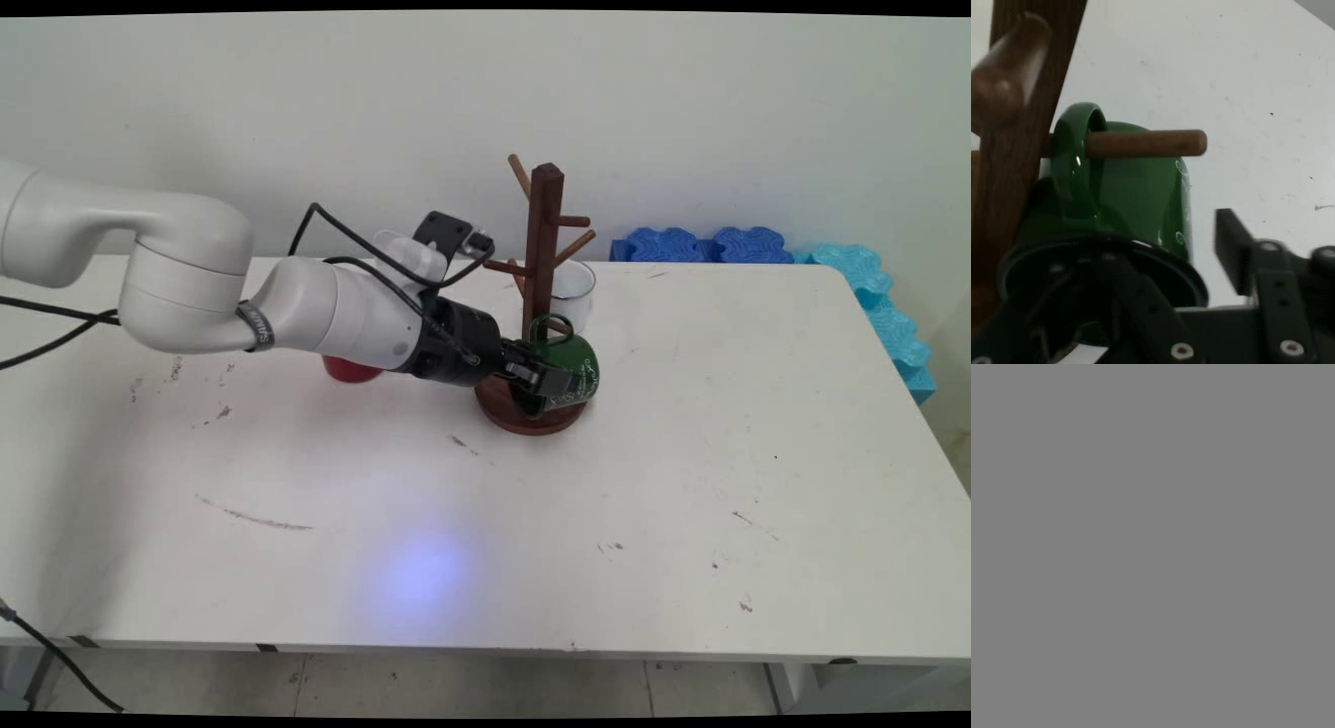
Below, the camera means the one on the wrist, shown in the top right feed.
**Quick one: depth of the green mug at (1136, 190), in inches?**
7 inches

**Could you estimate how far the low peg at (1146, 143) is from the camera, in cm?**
16 centimetres

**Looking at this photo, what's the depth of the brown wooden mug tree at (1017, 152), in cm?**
16 centimetres

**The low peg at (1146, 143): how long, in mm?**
42 millimetres

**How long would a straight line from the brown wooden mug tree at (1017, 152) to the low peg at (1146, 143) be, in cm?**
4 centimetres

